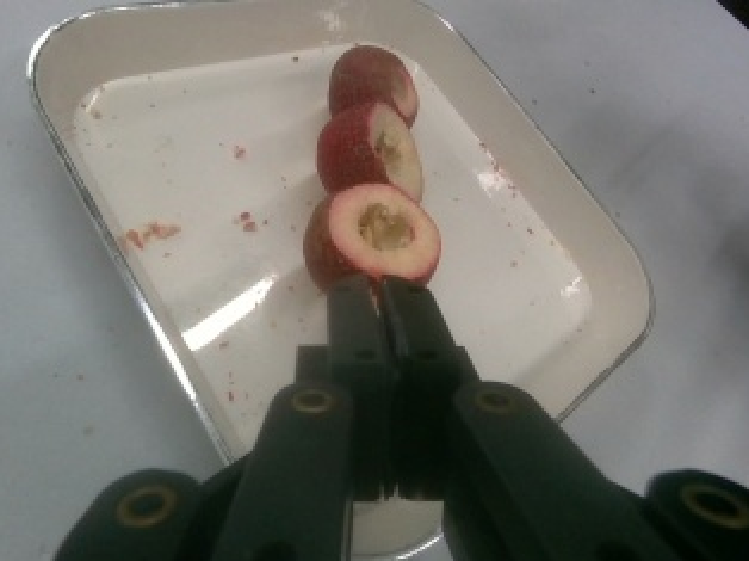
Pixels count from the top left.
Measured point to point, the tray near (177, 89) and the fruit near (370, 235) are 9 cm apart.
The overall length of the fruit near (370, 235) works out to 3 cm.
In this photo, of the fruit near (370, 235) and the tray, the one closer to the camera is the fruit.
